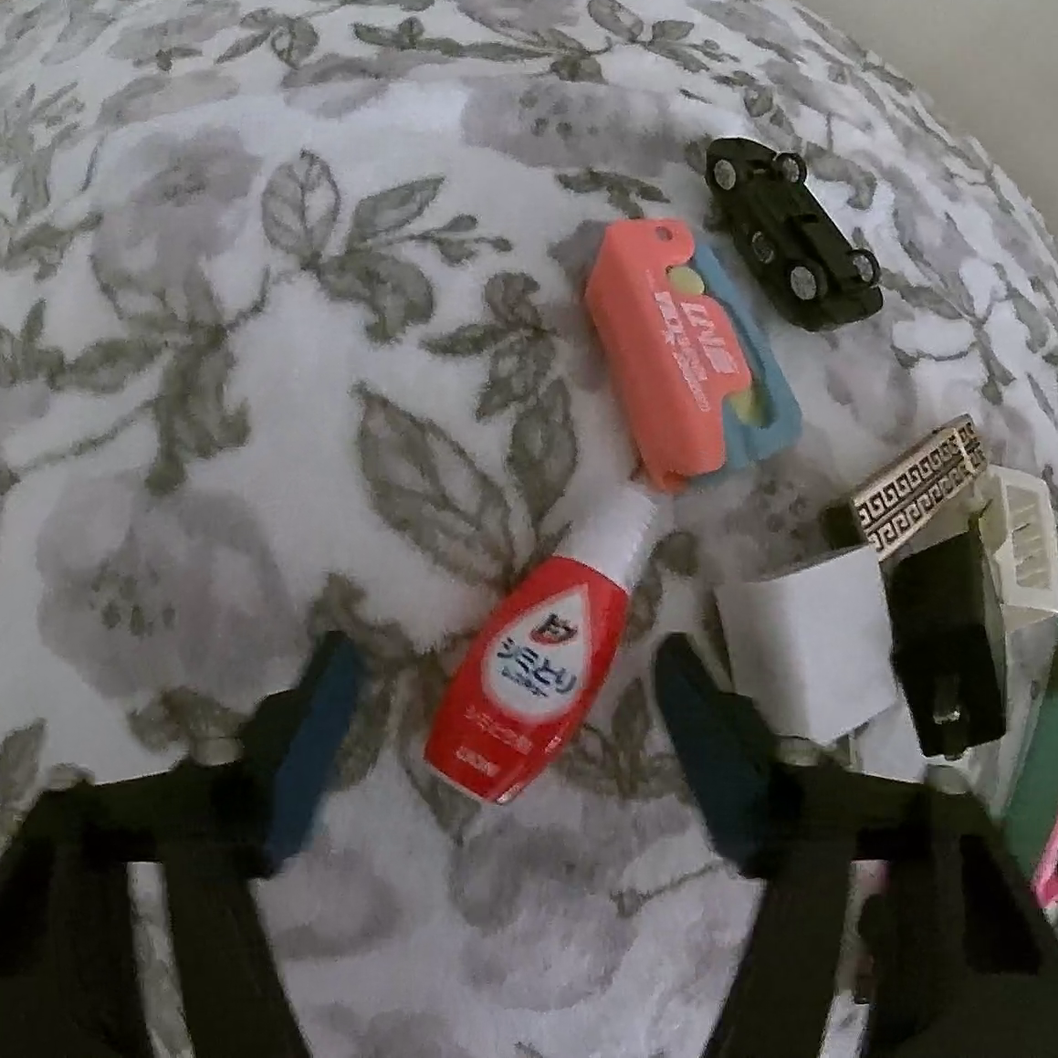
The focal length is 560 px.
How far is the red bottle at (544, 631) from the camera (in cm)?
11.6
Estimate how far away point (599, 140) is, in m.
0.16
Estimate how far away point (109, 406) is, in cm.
12.4
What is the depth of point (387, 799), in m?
0.11
